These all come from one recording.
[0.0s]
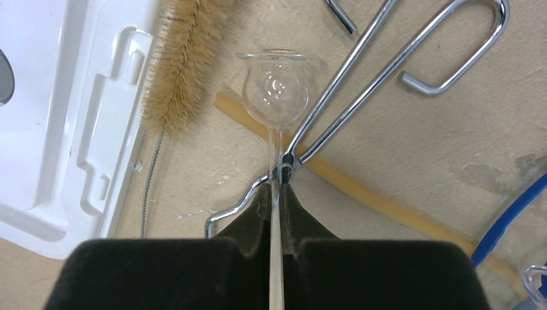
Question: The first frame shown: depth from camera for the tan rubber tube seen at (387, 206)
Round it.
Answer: 0.16 m

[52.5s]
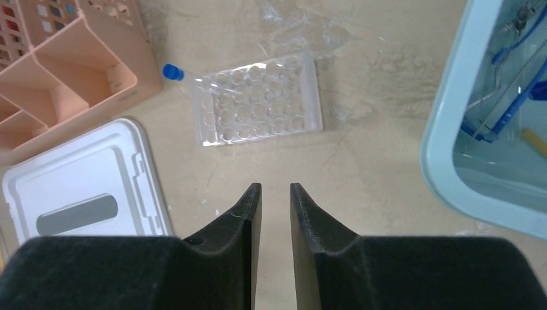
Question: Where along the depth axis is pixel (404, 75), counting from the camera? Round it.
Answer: 0.27 m

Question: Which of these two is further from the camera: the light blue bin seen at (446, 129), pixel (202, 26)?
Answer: pixel (202, 26)

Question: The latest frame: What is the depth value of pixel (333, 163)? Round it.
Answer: 0.29 m

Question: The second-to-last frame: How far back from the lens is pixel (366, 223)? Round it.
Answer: 0.17 m

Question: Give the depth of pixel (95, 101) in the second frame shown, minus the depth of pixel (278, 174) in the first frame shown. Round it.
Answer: 0.20 m

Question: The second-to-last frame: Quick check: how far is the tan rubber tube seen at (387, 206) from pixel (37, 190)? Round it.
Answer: 0.20 m

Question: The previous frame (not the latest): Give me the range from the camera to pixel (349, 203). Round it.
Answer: 0.16 m

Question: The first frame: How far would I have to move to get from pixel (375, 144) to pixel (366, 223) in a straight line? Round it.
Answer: 0.05 m

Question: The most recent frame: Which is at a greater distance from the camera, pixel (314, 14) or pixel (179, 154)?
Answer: pixel (179, 154)

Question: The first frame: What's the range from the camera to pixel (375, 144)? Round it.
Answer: 0.15 m

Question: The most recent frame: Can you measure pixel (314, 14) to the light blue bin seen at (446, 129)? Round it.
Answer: 0.21 m

